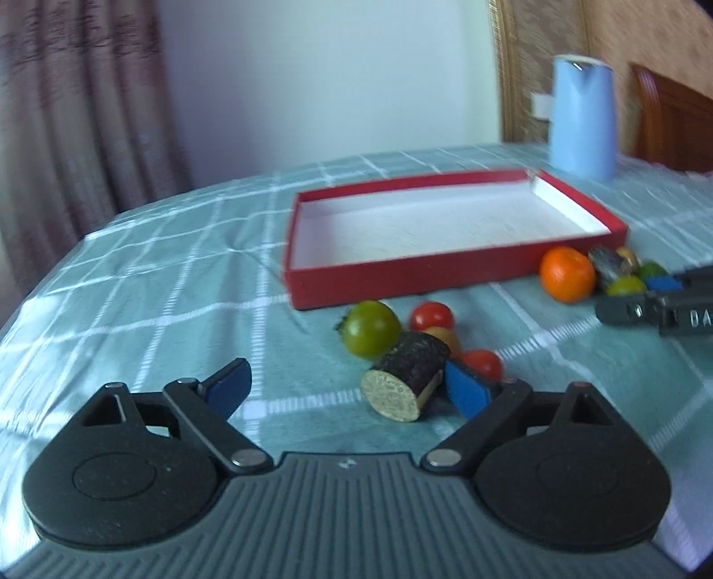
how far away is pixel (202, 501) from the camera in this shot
45 millimetres

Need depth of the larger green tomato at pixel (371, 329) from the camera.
186 millimetres

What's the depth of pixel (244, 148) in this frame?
1190 millimetres

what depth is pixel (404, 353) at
150 millimetres

